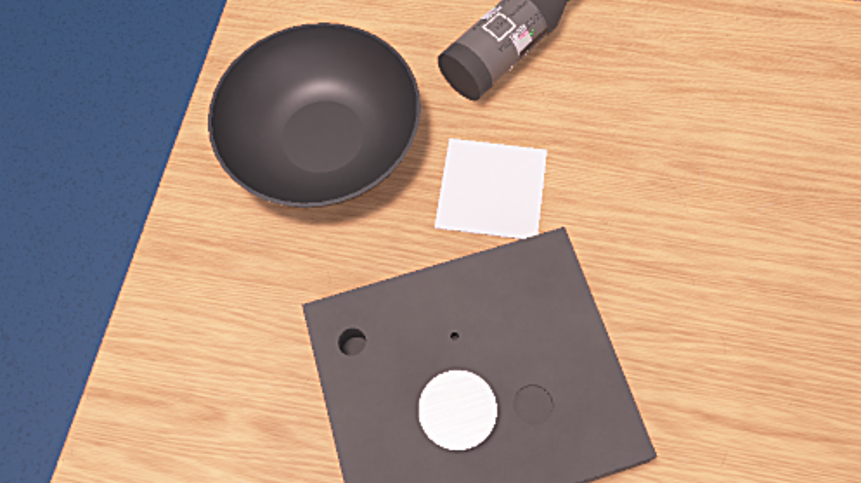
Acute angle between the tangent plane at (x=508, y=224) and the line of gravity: 90°
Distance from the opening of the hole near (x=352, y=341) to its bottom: 2.4 cm
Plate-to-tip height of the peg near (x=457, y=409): 1.2 cm
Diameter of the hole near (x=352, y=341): 2.0 cm
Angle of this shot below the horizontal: 68°
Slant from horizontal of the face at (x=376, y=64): 54°
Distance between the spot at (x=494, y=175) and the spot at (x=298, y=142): 16.3 cm
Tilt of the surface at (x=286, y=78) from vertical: 51°
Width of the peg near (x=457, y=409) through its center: 5.1 cm
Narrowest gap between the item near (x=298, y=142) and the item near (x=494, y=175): 3.8 cm
